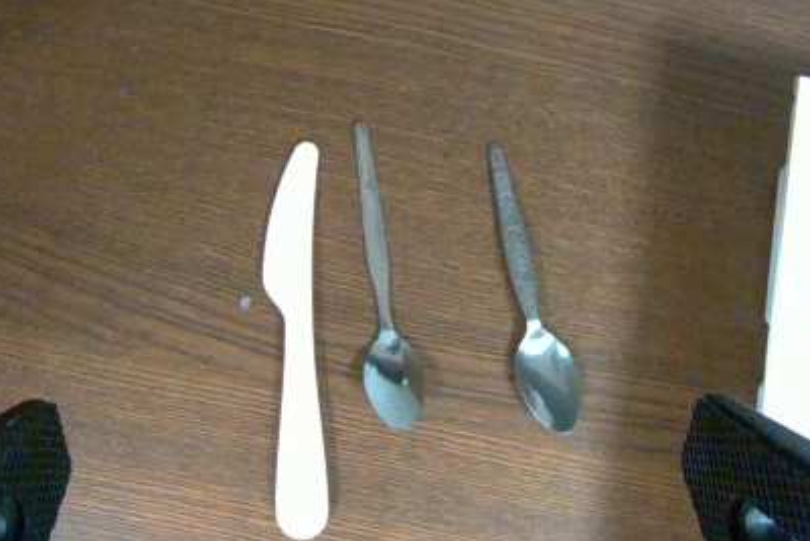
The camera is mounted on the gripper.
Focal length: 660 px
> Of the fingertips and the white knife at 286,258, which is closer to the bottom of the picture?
The fingertips
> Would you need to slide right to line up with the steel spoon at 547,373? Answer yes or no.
Yes
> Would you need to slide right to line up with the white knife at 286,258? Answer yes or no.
No
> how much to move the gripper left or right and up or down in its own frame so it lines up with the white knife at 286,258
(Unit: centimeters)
4.3 cm left / 8.5 cm down
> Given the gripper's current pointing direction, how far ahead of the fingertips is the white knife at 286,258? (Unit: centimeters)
Approx. 19.1 cm
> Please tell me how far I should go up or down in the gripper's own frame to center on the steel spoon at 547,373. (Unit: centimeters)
12.8 cm down
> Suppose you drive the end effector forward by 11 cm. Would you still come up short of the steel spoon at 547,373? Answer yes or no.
Yes
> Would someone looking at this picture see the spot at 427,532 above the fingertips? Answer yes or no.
No
